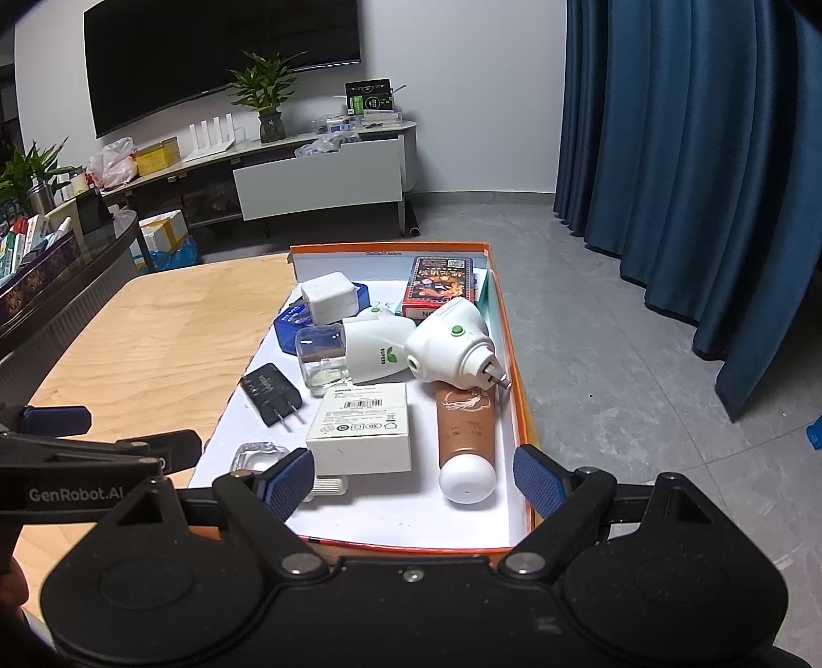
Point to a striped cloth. striped cloth not visible
